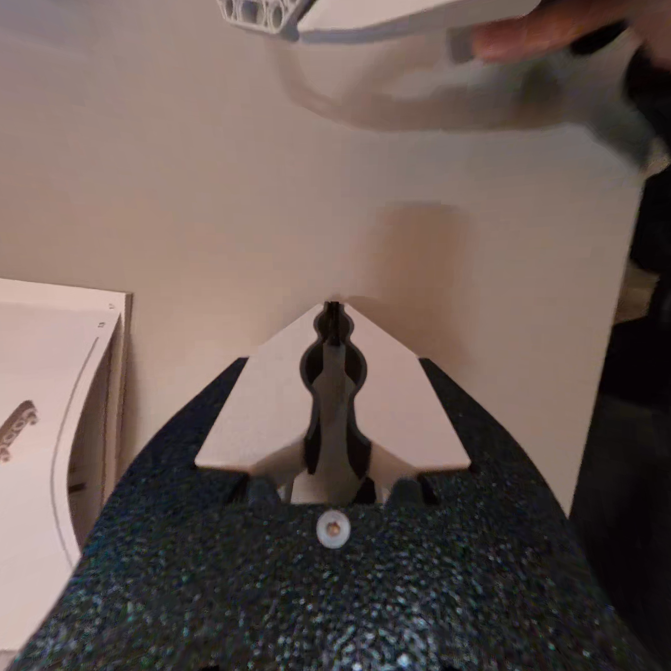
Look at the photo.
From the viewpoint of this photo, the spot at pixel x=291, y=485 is 15.8 centimeters away.
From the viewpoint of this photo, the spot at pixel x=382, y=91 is 15.0 centimeters away.
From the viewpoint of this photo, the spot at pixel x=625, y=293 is 19.8 centimeters away.
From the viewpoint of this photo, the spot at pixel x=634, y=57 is 12.7 centimeters away.
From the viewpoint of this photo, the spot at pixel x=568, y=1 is 7.9 centimeters away.
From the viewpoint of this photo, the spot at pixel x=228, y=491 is 5.9 centimeters away.
